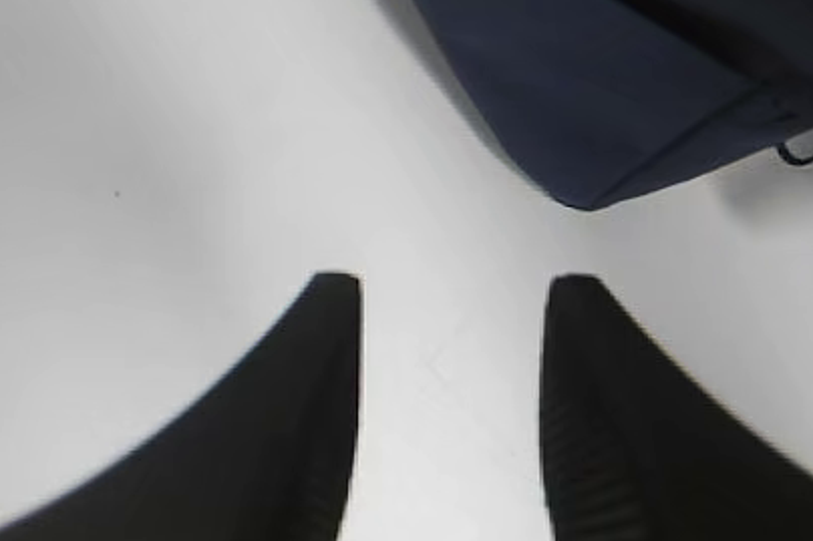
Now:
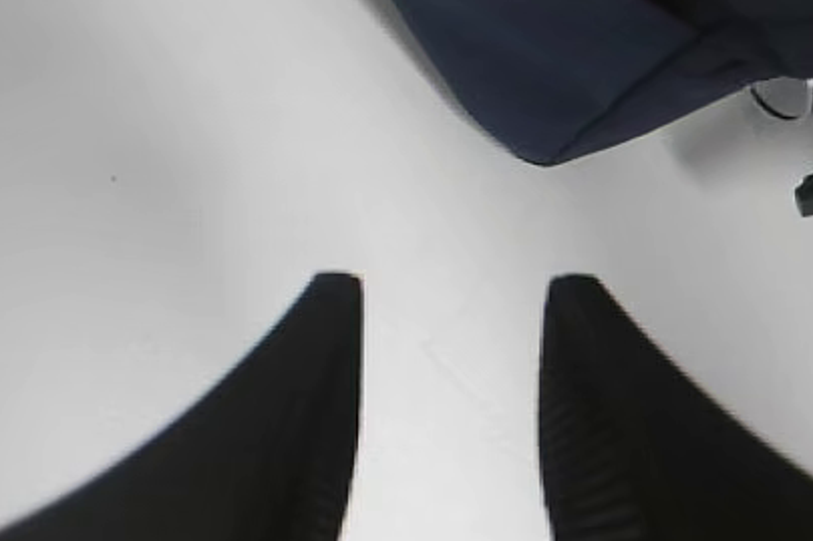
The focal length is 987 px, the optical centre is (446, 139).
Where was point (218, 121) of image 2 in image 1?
[223, 135]
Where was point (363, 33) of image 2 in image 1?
[367, 47]
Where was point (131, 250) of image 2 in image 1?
[136, 263]
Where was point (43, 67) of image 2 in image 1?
[49, 80]
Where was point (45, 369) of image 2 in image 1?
[49, 381]
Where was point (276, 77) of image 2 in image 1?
[281, 91]
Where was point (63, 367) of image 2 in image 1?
[67, 379]
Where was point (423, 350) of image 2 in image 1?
[426, 364]
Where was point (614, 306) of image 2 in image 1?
on the gripper
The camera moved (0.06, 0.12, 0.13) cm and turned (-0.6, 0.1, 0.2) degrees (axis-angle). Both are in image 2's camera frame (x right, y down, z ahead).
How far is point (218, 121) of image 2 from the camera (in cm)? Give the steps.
In image 1: (223, 135)
Lens distortion: small
Corrected for the turn = (223, 135) rotated by (0.6, -0.1, -0.2) degrees = (221, 125)
Parallax in y = 125 − 121 = 4 px, too small to triangulate
Depth ≈ 33.5 cm
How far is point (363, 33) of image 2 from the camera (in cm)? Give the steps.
In image 1: (367, 47)
Lens distortion: small
Corrected for the turn = (367, 47) rotated by (0.6, -0.1, -0.2) degrees = (365, 37)
Parallax in y = 37 − 33 = 4 px, too small to triangulate
Depth ≈ 35.0 cm
